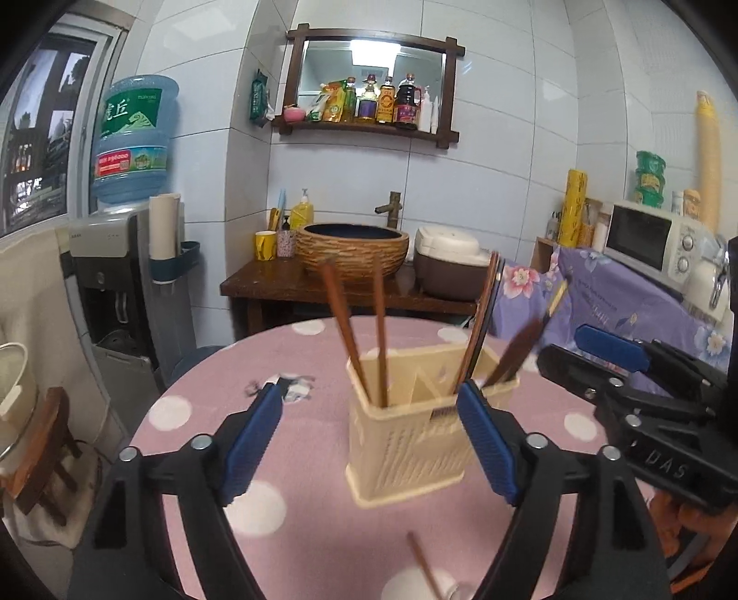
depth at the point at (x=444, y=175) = 109 centimeters.
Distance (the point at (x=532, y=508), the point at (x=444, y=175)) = 124 centimeters.
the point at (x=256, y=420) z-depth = 9 centimeters.
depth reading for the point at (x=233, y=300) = 87 centimeters.
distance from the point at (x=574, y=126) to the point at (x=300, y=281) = 154 centimeters.
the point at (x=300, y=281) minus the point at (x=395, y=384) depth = 59 centimeters.
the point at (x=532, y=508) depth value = 5 centimeters.
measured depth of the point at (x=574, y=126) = 94 centimeters.
